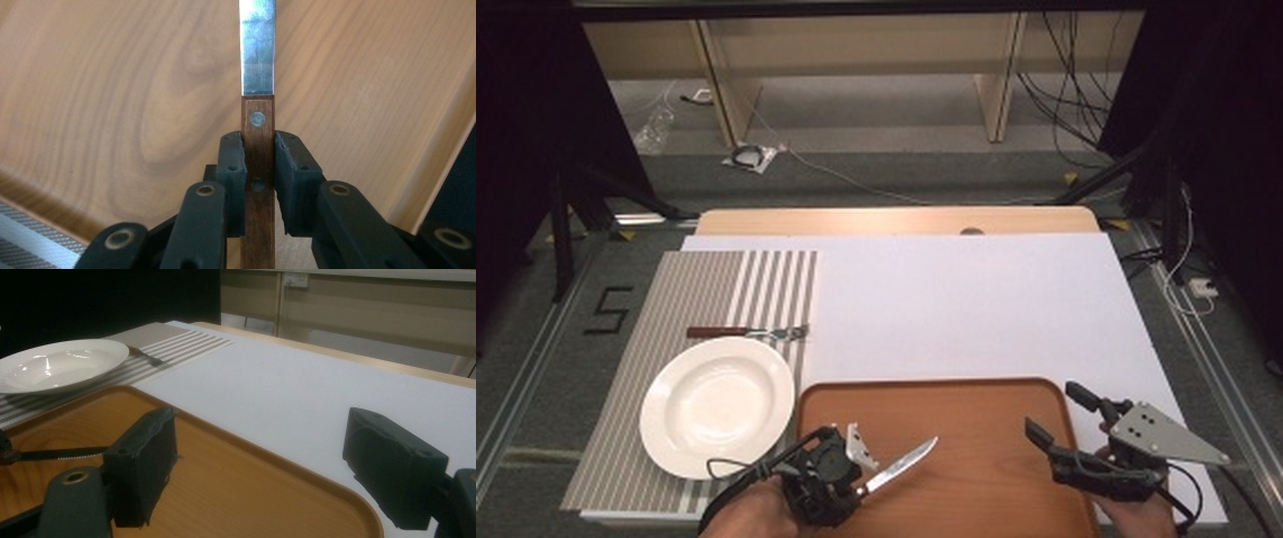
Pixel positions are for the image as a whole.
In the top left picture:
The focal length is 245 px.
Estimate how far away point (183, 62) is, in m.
0.14
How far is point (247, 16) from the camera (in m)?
0.09
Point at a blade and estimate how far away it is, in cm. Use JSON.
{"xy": [257, 47], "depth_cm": 9.0}
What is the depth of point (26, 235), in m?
0.13
